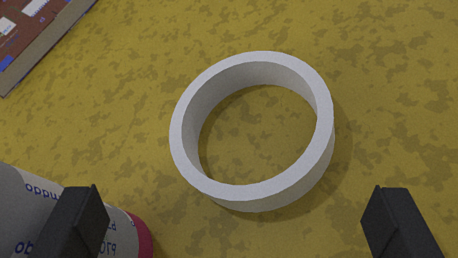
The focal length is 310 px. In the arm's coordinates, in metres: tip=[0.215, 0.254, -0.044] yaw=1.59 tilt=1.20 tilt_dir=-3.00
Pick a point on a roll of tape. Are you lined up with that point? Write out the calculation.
Roll of tape: at (230, 82)
Spot straight below the gripper: (261, 226)
Gap right in the picture ~ -0.014 m
Gap up in the picture ~ 0.089 m
Picture right, in the arm's axes = (cos(yaw), sin(yaw)) = (cos(1.59), sin(1.59)) = (-0.019, 1.000)
Picture up, in the arm's axes = (-sin(yaw), cos(yaw)) = (-1.000, -0.019)
Move = gap right * picture right + gap up * picture up = -0.014 * (-0.019, 1.000) + 0.089 * (-1.000, -0.019) = (-0.089, -0.016) m
Target = tip + move = (0.215, 0.254) + (-0.089, -0.016) = (0.126, 0.238) m
Length of the move = sqrt((-0.089)**2 + (-0.016)**2) = 0.090 m
Lined up (within 0.02 m)? 0.090 >= 0.02, so no
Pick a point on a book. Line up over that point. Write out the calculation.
Book: at (33, 34)
Spot straight below the gripper: (261, 226)
Gap right in the picture ~ -0.206 m
Gap up in the picture ~ 0.182 m
Picture right, in the arm's axes = (cos(yaw), sin(yaw)) = (cos(1.59), sin(1.59)) = (-0.019, 1.000)
Picture up, in the arm's axes = (-sin(yaw), cos(yaw)) = (-1.000, -0.019)
Move = gap right * picture right + gap up * picture up = -0.206 * (-0.019, 1.000) + 0.182 * (-1.000, -0.019) = (-0.178, -0.209) m
Target = tip + move = (0.215, 0.254) + (-0.178, -0.209) = (0.037, 0.045) m
Length of the move = sqrt((-0.178)**2 + (-0.209)**2) = 0.275 m
Lined up before the move (within 0.02 m)? 0.275 >= 0.02, so no
